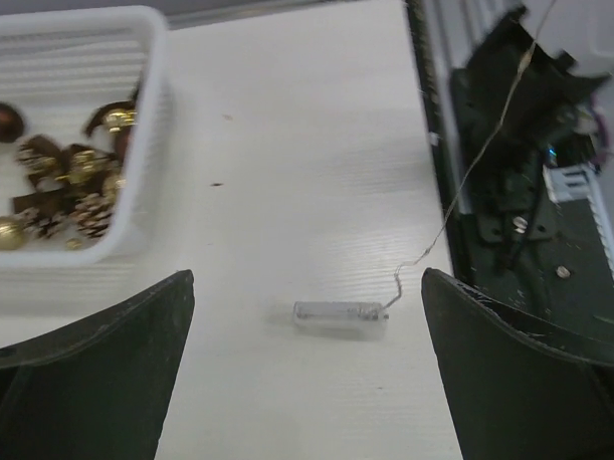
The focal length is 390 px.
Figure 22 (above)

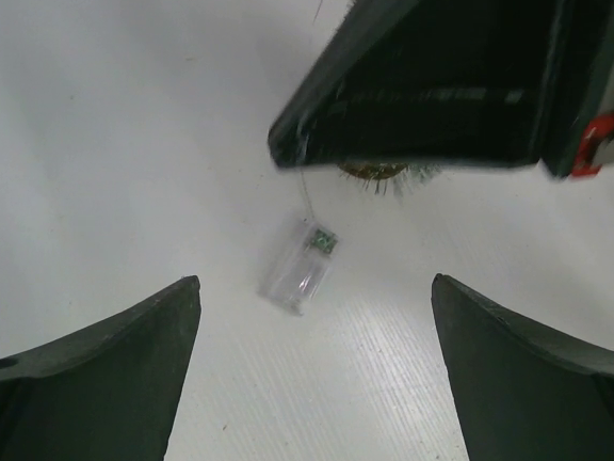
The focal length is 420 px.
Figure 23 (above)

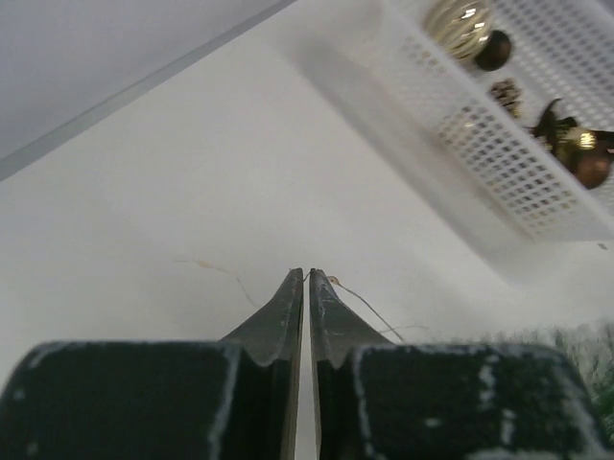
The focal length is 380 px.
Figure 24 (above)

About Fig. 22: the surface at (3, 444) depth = 0.06 meters.
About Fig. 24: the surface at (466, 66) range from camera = 0.48 meters.
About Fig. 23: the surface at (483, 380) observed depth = 0.10 meters.
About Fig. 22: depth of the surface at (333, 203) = 0.41 meters.
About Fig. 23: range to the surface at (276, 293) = 0.36 meters.
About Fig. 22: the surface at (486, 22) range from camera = 0.45 meters.
